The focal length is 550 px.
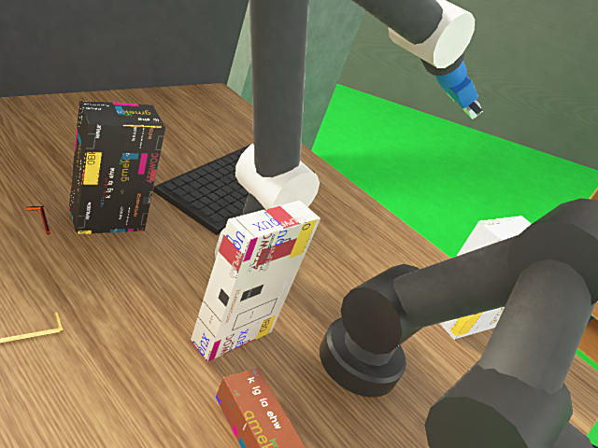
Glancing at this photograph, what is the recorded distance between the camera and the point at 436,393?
0.699 m

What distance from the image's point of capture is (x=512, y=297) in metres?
0.469

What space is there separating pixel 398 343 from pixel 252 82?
1.047 feet

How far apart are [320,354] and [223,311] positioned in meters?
0.163

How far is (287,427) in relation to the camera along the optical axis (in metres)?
0.542

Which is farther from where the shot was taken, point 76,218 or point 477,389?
point 76,218

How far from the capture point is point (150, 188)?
2.354ft

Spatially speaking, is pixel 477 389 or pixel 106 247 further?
pixel 106 247

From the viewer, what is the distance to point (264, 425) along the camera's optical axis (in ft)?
1.755

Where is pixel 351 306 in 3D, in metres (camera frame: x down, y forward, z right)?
(0.093, 0.619, 0.059)

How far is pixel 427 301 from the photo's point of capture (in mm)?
567

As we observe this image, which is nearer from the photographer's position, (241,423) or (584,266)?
(584,266)

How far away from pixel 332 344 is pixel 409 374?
0.408 feet

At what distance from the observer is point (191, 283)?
27.91 inches

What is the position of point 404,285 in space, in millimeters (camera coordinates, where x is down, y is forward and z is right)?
(65, 593, 112)

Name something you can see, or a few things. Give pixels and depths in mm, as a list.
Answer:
- hex key (34, 334): 563 mm
- box (114, 166): 670 mm

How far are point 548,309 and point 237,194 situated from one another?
0.542 meters

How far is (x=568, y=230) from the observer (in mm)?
451
